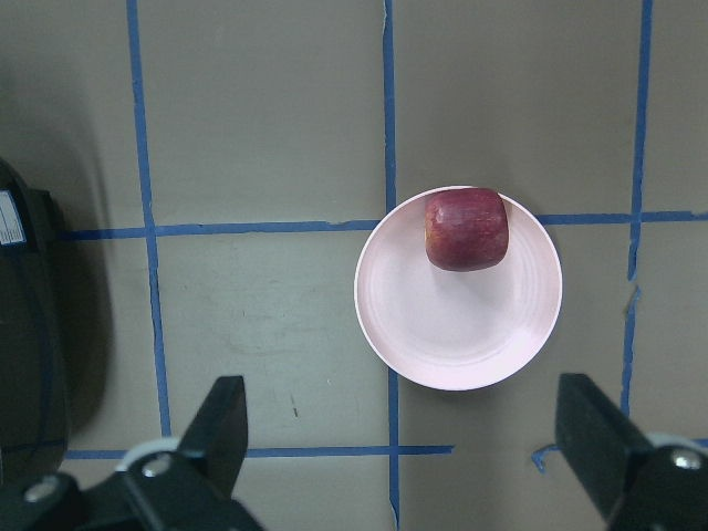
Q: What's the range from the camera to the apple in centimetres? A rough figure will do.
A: 43
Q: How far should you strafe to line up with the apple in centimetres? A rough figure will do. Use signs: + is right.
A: 7
